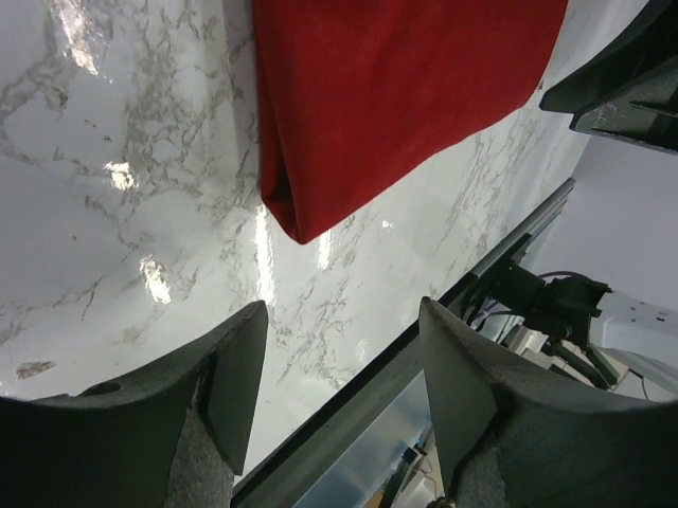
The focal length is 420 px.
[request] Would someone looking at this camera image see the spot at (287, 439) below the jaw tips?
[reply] Yes.
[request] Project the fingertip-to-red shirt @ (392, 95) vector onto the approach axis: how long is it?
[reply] 7.6 centimetres along the approach axis.
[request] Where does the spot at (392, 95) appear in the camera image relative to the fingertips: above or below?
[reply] In the camera image, the spot at (392, 95) is above the fingertips.
